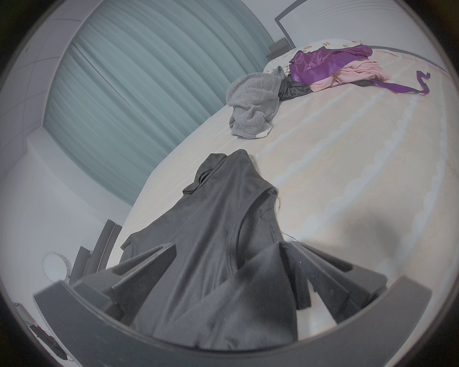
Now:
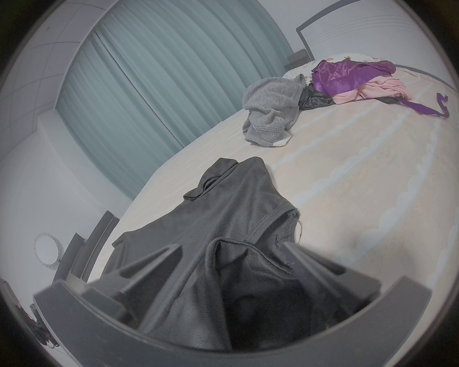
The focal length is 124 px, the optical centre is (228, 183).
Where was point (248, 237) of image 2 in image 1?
[238, 214]
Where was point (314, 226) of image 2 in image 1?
[289, 199]
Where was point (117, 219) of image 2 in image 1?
[120, 226]
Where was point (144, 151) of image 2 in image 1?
[137, 156]
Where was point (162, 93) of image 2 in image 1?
[147, 96]
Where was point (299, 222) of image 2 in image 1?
[278, 198]
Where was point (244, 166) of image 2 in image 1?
[232, 158]
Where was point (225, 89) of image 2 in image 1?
[210, 85]
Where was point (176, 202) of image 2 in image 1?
[176, 198]
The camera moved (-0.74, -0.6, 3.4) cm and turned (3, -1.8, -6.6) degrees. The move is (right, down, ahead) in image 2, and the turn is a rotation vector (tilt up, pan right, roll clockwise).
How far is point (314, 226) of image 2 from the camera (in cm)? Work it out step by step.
Same point in image 1: (289, 199)
Lens distortion: too large to triangulate
Depth by eye ≈ 9.8 cm
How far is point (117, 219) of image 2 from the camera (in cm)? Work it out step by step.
Same point in image 1: (120, 226)
Lens distortion: too large to triangulate
Depth by eye ≈ 165.9 cm
